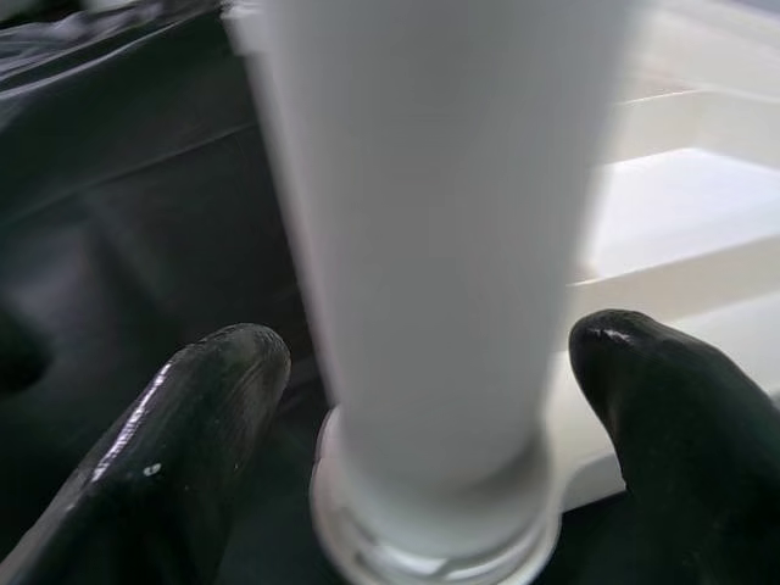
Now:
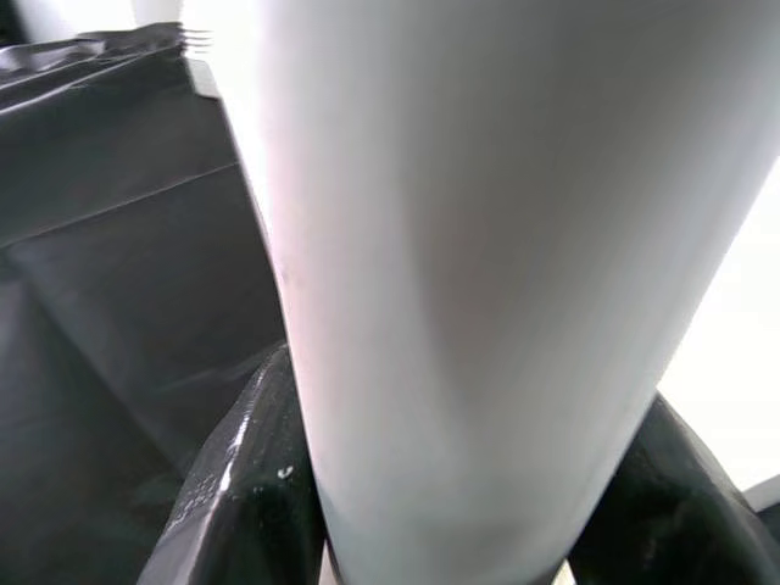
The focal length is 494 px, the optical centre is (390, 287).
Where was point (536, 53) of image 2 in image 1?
out of view
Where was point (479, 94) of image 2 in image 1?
out of view
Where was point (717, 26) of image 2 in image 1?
out of view
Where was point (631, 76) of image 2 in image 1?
out of view
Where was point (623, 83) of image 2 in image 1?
out of view
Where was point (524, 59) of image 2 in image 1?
out of view
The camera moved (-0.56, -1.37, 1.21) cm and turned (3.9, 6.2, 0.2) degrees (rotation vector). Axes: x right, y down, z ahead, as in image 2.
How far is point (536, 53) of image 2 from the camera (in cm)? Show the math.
Match in image 1: out of view, so can't triangulate
Estimated depth ≈ 3.7 cm
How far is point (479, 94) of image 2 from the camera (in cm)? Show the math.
Match in image 1: out of view, so can't triangulate
Estimated depth ≈ 3.8 cm
